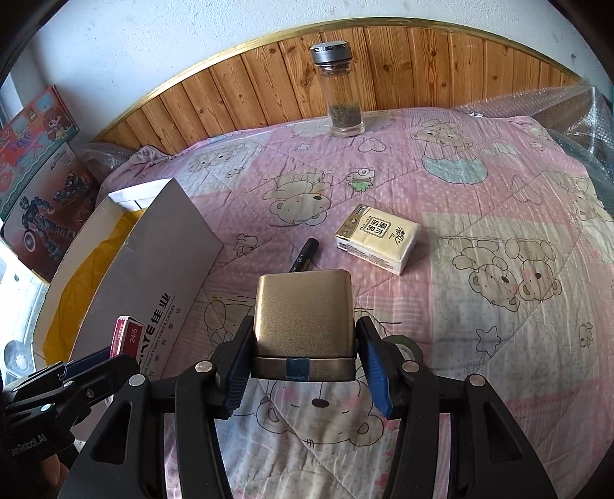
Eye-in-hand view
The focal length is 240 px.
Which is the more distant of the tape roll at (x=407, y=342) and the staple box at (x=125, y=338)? Probably the tape roll.
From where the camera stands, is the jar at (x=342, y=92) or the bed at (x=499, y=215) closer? Closer: the bed
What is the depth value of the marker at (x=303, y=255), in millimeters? Close to 246 mm.
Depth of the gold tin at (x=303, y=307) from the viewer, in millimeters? That's 102 mm.
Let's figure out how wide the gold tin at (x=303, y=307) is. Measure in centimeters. It's about 4.5 cm across.
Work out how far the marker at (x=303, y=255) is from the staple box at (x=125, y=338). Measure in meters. 0.184 m
